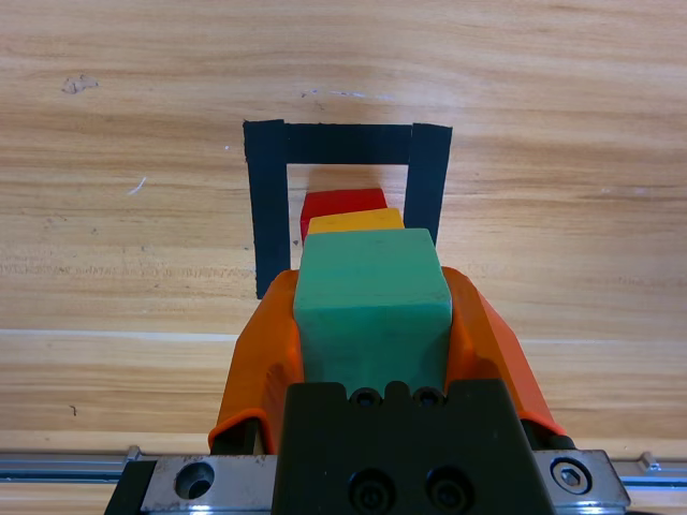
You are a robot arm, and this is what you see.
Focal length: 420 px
Q1. Which is nearest the camera out of the point at x=350, y=314 and the point at x=335, y=401? Answer in JSON.
A1. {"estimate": "point at x=335, y=401"}

Q2. What's the 3D distance the point at x=335, y=401 to the point at x=352, y=189 (centimeters)? Answer in JSON.
A2. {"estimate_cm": 15.8}

Q3. Guess how far the point at x=439, y=343 is from the lens. Report lengths in centimeters. Answer in JSON.
A3. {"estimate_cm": 11.6}

Q4. How far is the point at x=198, y=38 from where the picture was taken (centimeters)? Answer in JSON.
A4. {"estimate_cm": 18.9}

Q5. How far from the camera would you say the point at x=517, y=85 is (centimeters)? Answer in JSON.
A5. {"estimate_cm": 19.9}

Q6. distance from camera to the point at x=645, y=73 (centimeters)? Answer in JSON.
A6. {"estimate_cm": 19.6}

